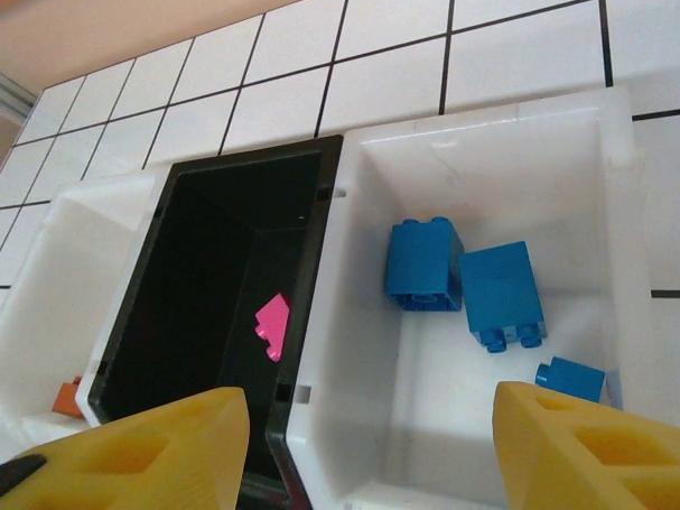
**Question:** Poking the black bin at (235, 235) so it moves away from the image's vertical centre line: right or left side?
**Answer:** right

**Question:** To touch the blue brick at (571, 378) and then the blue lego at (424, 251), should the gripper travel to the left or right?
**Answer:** left

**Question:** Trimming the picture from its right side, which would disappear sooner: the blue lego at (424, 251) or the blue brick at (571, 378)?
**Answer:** the blue brick

